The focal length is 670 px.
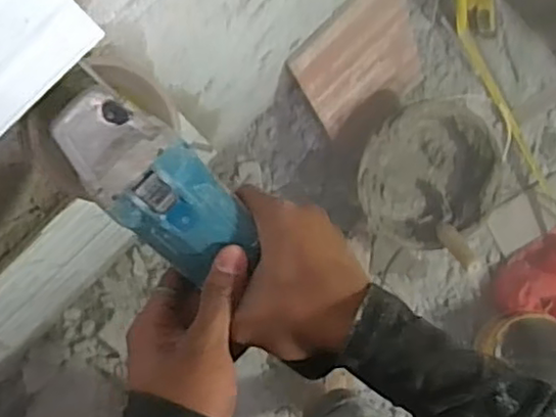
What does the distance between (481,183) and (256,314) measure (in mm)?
901

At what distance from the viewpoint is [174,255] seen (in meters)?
0.436

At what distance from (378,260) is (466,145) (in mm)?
285

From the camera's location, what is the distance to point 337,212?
1.416m

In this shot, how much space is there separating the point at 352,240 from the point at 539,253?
0.391 metres

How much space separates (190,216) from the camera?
1.397 ft

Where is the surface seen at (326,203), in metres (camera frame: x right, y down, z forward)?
(0.104, -0.008, 1.409)

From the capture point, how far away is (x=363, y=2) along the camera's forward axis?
1.102 metres

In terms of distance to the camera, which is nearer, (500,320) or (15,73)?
(15,73)

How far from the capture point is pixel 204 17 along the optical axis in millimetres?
622

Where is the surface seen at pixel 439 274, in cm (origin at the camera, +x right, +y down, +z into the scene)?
(34.5, 14.0, 139.7)

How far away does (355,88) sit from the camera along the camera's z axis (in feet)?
4.116

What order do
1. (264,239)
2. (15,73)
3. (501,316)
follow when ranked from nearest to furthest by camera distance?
(15,73)
(264,239)
(501,316)

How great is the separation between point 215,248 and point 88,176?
90 millimetres

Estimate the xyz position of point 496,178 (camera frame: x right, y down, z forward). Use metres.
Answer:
(0.396, -0.054, 1.190)

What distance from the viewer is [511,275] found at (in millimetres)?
1359

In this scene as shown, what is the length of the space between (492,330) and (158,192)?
1.083 meters

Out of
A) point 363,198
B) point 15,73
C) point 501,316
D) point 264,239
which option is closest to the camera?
point 15,73

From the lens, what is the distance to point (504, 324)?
4.343ft

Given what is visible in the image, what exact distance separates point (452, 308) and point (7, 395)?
96.1cm

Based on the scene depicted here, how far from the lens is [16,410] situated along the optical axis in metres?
1.473

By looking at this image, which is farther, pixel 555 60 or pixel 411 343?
pixel 555 60

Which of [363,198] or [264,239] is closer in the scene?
[264,239]
